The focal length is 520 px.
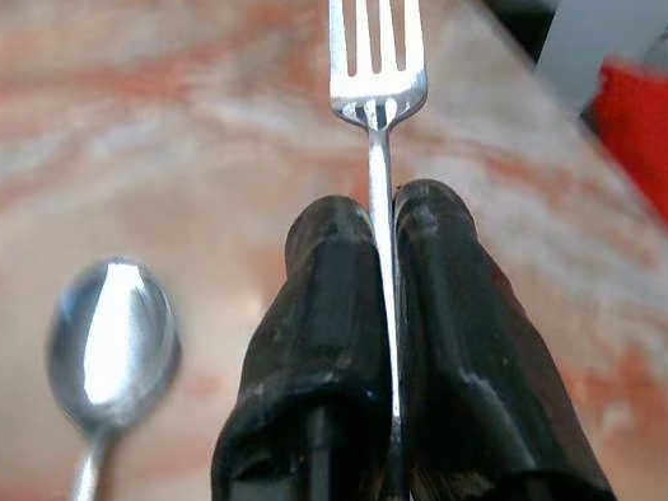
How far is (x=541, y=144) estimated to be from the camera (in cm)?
32.4

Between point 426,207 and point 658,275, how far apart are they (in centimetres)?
21.4

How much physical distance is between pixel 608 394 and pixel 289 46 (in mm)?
333

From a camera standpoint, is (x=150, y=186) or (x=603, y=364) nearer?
(x=603, y=364)

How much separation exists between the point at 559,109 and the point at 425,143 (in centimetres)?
11.9

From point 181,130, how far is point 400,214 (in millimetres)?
244

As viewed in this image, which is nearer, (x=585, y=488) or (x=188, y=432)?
(x=585, y=488)

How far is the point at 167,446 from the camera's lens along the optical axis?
167 mm

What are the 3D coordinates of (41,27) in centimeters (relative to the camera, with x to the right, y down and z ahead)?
(-21.9, -16.7, 39.7)

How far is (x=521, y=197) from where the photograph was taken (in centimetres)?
28.1

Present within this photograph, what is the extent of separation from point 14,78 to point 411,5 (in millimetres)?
306

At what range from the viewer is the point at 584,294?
0.758 feet

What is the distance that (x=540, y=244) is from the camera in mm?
254

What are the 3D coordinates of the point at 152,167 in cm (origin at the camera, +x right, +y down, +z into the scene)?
(-9.7, -4.4, 27.8)

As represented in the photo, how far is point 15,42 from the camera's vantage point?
0.376 meters

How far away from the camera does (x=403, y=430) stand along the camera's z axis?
0.070 metres

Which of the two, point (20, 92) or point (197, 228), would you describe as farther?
point (20, 92)

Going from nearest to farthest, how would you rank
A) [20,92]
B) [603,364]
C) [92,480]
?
[92,480] → [603,364] → [20,92]

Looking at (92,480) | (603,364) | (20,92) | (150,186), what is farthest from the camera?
(20,92)

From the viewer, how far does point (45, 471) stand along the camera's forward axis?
0.520 feet

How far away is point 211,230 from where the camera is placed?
0.800ft

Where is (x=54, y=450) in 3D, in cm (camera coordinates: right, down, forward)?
(-8.8, 6.3, 16.3)

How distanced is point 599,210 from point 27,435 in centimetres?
28.2
